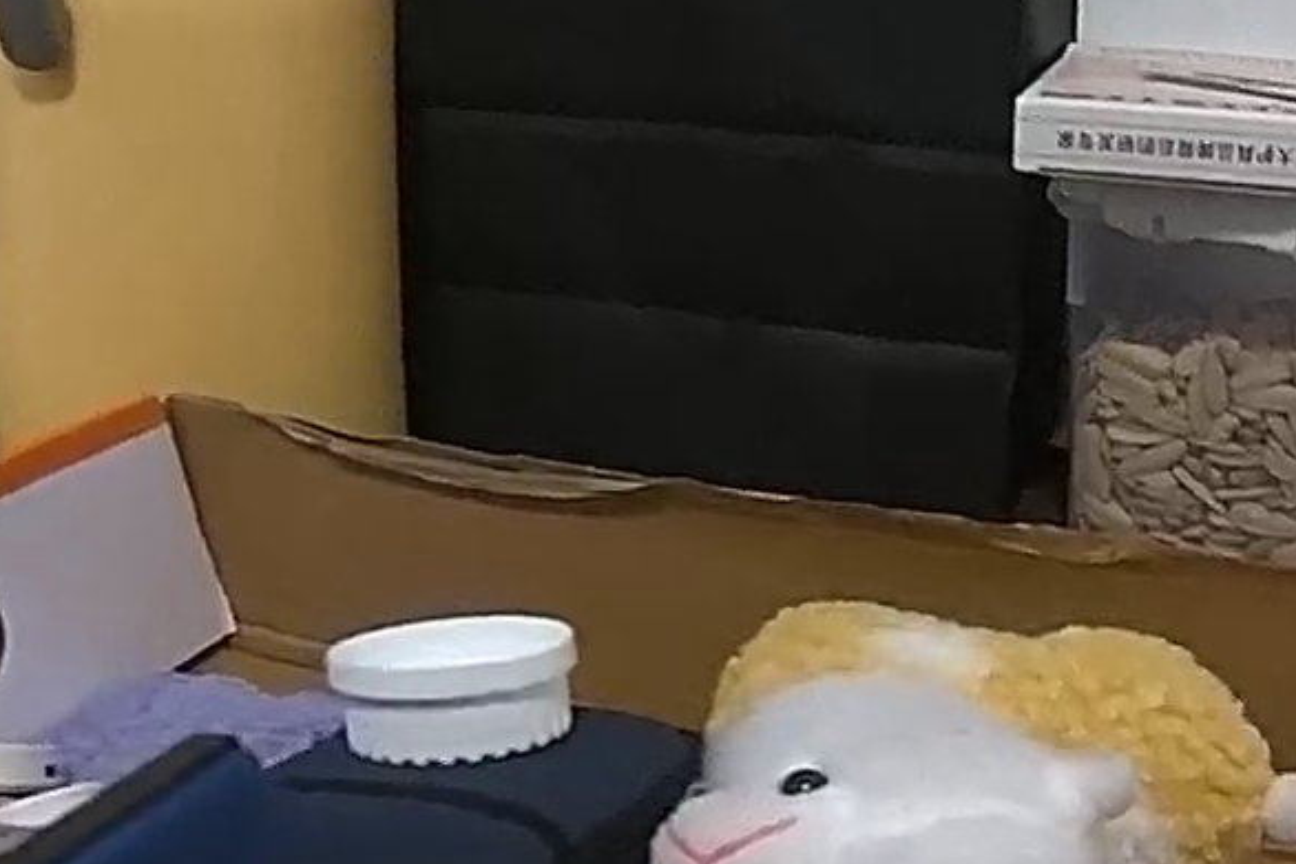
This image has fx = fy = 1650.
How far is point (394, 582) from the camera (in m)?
0.41
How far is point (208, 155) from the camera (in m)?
0.44
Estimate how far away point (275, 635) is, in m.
0.42
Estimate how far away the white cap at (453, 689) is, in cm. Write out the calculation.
Physical size ≈ 3.7 cm
Edge pixels: (343, 698), (570, 681)
Apparent size = √((570 − 343)² + (698 − 681)²) = 228 px
Depth = focal length × physical size ÷ apparent size = 1650 × 3.7 ÷ 228 = 26.8 cm
